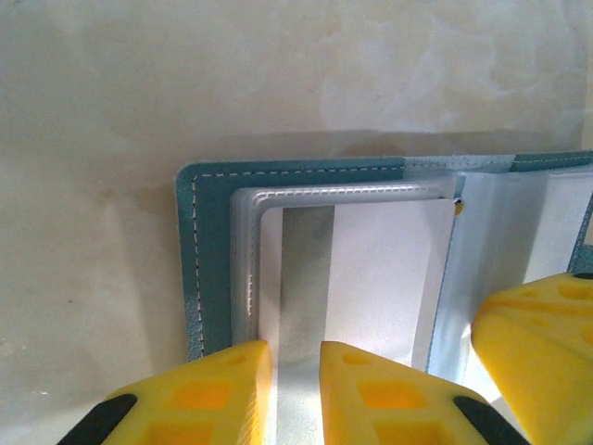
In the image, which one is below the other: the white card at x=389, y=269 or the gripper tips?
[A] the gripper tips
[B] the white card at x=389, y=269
A
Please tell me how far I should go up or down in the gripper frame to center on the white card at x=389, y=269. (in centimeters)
up: 1.8 centimetres
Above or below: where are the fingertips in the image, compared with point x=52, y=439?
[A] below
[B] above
B
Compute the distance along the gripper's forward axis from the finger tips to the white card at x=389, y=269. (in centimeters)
1.5 centimetres
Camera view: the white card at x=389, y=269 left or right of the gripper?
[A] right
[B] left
A
